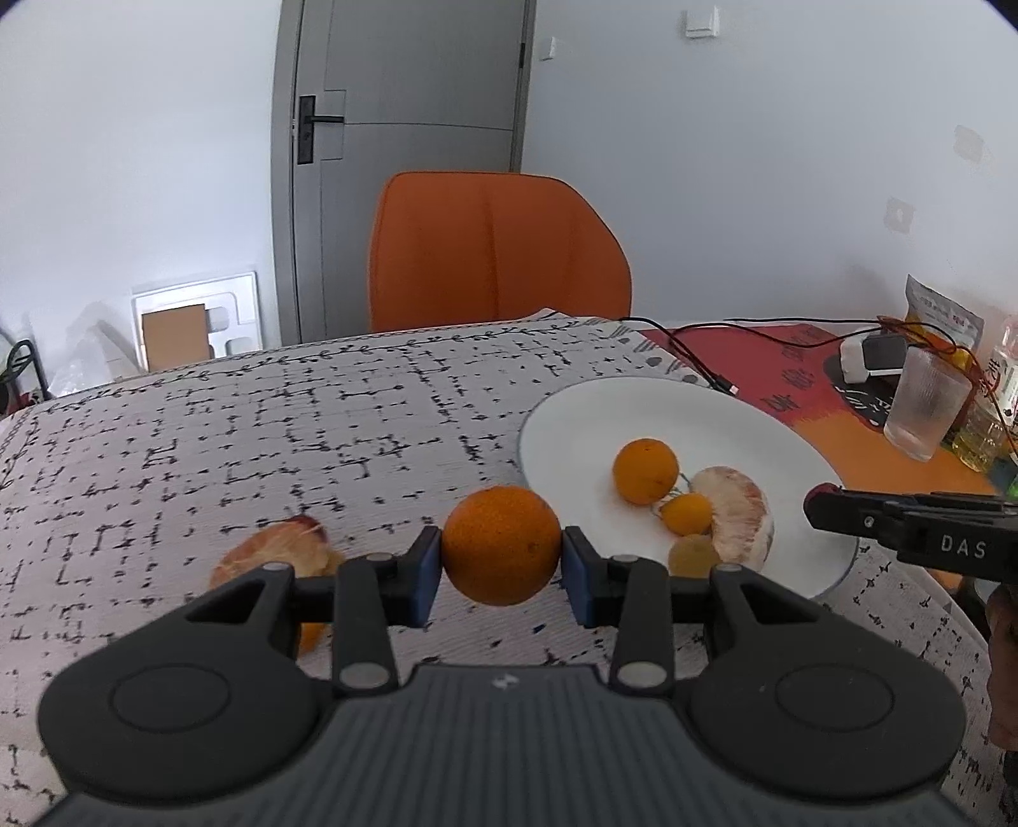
Q1. How wide is the brown fruit at (x=503, y=535), so I know how far to open the claw?
A1. Around 0.033 m across.

Q2. Looking at this photo, what's the depth of the white plate?
A2. 0.289 m.

